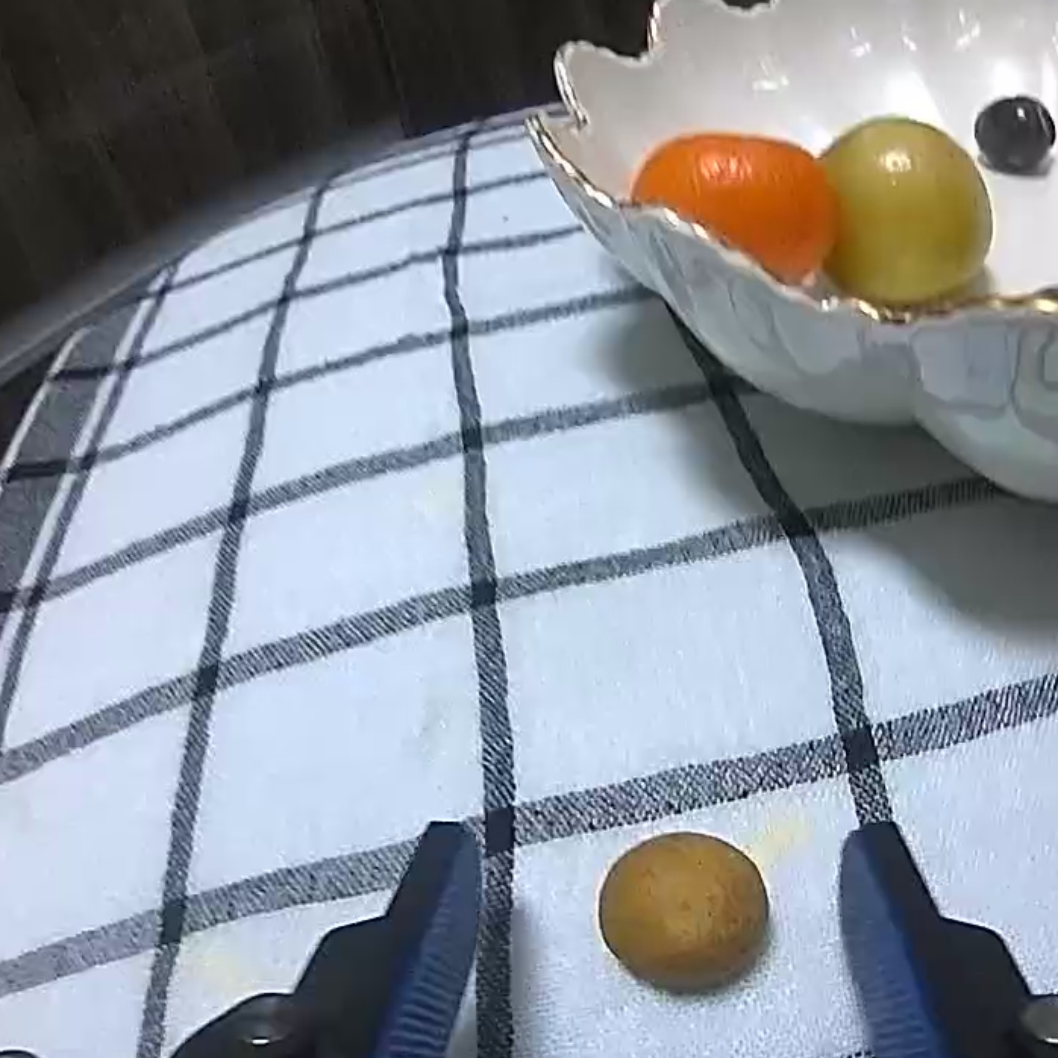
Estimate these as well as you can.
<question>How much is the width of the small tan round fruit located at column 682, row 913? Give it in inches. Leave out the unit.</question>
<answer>0.9</answer>
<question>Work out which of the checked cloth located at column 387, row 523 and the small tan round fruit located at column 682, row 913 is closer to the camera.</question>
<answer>small tan round fruit</answer>
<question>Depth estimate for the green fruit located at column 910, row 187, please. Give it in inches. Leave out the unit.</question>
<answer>7.7</answer>
